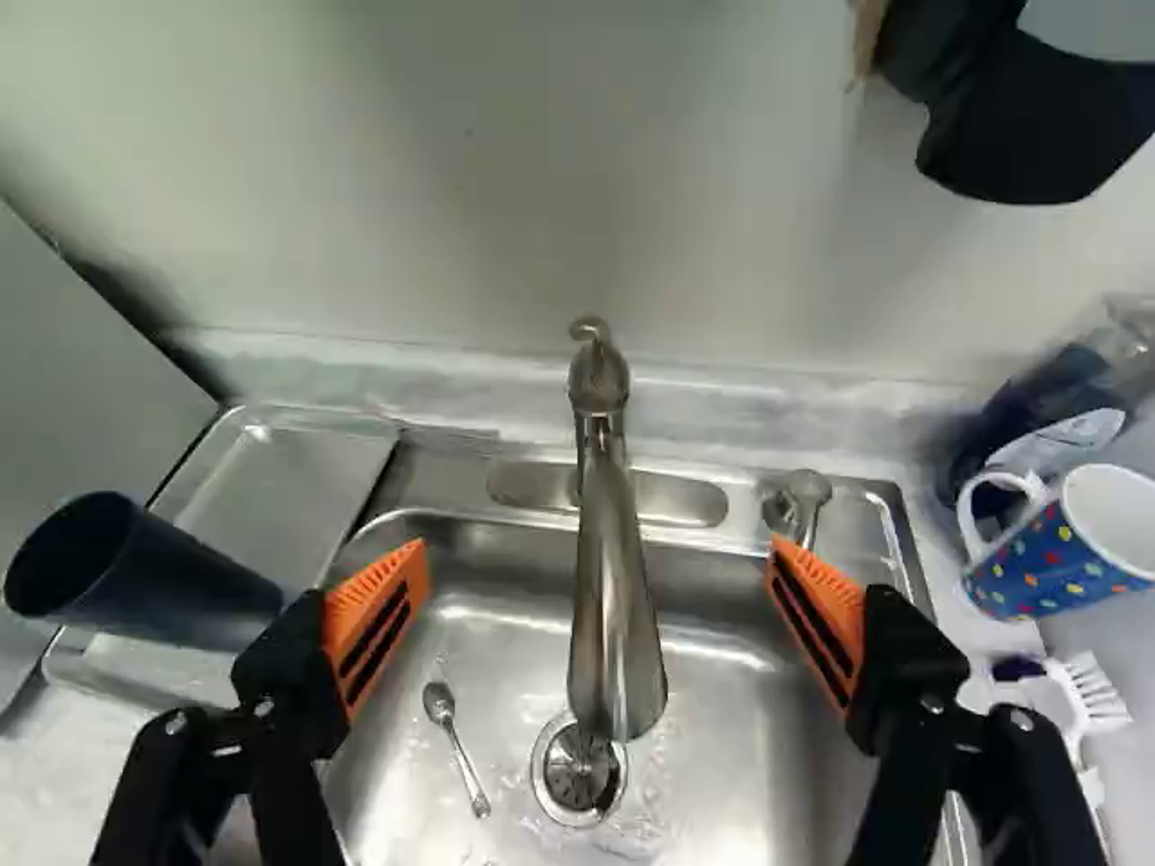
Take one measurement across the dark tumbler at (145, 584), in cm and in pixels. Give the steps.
True size ≈ 8.8 cm
Endpoints: (136, 637), (158, 518)
Size in the image = √((158 - 136)² + (637 - 518)²) = 121 px
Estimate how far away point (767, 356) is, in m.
0.425
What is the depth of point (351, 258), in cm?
40.3
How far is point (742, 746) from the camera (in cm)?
50.7
